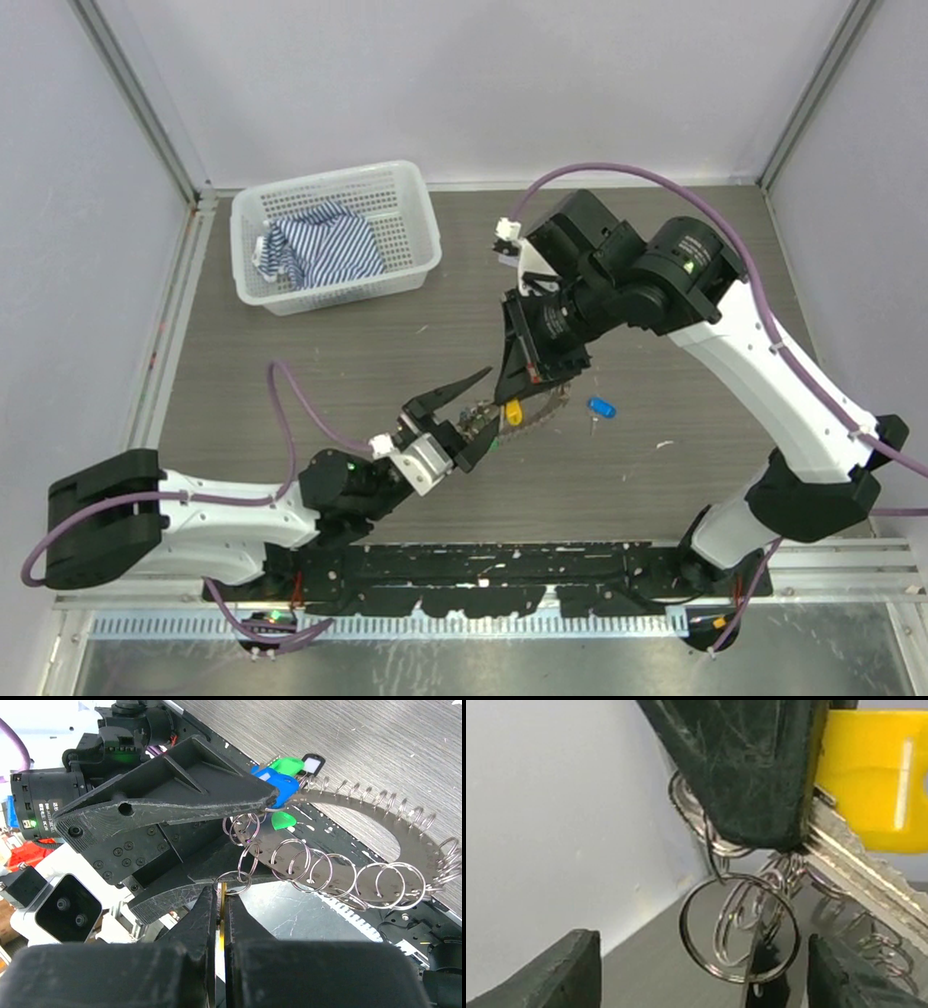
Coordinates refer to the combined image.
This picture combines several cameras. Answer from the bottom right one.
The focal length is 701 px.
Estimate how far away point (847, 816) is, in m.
0.105
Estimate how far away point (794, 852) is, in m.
0.105
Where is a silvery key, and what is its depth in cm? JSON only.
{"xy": [883, 895], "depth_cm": 10.4}
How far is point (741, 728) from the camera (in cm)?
10.4
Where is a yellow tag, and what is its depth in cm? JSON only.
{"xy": [896, 779], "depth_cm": 10.2}
